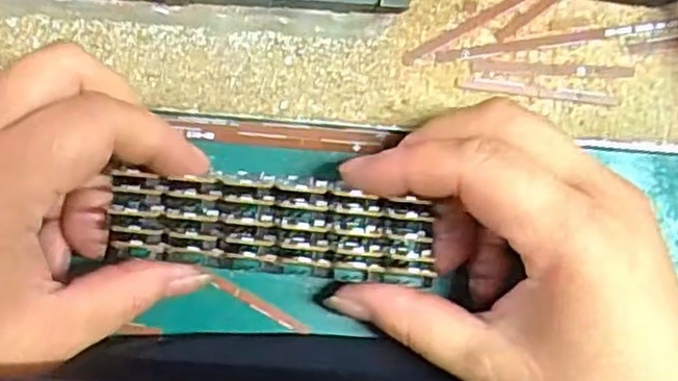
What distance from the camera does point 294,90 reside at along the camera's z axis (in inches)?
10.17

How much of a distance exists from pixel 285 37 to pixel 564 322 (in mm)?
129

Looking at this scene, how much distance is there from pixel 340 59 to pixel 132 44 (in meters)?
0.072

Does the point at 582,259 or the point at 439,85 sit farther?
the point at 439,85

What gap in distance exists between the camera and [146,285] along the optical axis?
0.231m

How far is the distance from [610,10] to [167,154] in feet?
0.547

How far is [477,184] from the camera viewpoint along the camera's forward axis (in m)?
0.219

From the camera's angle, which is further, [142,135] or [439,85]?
[439,85]

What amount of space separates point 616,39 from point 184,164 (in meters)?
0.161

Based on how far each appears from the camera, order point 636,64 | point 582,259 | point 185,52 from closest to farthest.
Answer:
1. point 582,259
2. point 185,52
3. point 636,64

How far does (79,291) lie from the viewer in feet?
0.711

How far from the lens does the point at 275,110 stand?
0.844 ft

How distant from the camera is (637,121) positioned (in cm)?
27.9

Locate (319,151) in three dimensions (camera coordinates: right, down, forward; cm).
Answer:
(-0.7, -1.4, 26.7)

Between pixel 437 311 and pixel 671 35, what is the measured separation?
0.442 feet

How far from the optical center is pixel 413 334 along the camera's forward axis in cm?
24.0

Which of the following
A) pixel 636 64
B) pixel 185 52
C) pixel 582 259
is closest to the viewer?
pixel 582 259

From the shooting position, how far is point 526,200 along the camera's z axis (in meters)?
0.215

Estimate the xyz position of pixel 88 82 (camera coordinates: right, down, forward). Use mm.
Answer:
(-74, -32, 214)

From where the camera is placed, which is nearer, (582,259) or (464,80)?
(582,259)

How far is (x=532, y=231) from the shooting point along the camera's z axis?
214 millimetres

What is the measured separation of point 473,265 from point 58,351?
0.143 metres

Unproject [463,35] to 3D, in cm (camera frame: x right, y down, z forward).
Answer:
(4.3, -5.4, 26.9)
